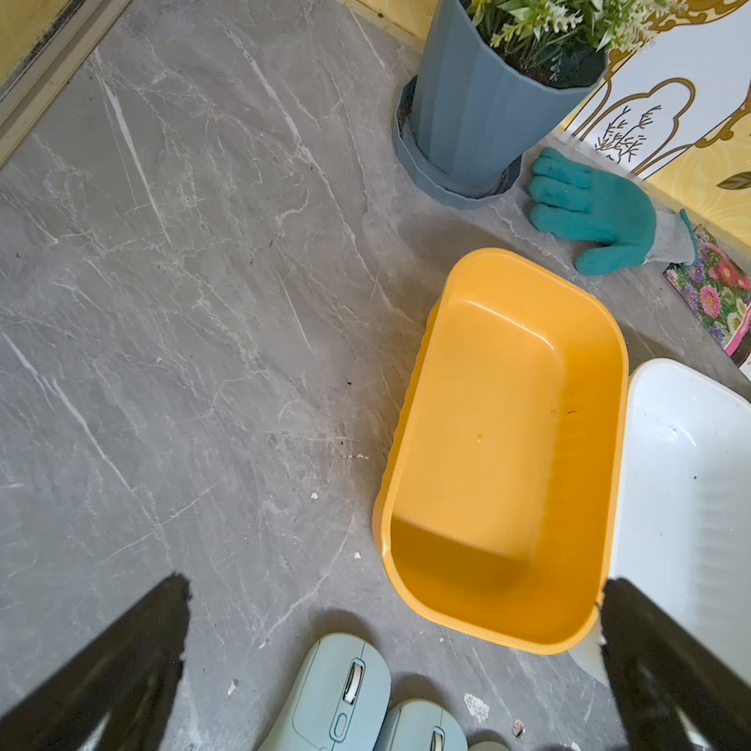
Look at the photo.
- left or right from the jaws to the yellow box near (624, 364): Right
- the yellow box near (624, 364) along-axis offset from the jaw tips: 9.1 inches
